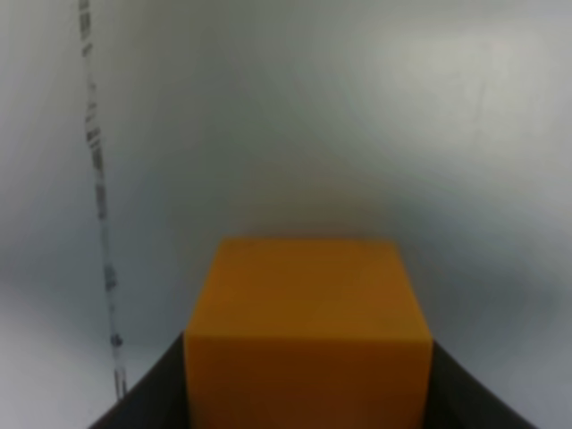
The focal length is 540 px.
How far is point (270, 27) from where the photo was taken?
0.125 meters

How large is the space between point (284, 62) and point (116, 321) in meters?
0.089

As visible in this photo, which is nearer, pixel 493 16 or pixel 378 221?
pixel 493 16

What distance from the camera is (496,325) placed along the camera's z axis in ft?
0.489

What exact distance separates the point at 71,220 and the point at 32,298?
0.029m

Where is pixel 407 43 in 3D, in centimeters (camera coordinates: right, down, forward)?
(2.8, -3.8, 12.4)

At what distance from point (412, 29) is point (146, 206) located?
80mm

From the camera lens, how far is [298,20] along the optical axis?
0.124 metres

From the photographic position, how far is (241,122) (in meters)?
0.135

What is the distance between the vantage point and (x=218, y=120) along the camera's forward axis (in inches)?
5.33

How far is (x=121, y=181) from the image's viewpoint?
0.144 metres

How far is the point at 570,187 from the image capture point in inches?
5.25

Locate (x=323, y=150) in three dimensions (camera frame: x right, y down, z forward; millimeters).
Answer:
(10, -15, 136)

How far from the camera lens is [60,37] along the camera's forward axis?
0.430 ft

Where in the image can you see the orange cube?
(307, 331)

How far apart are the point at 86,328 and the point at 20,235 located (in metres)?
0.033
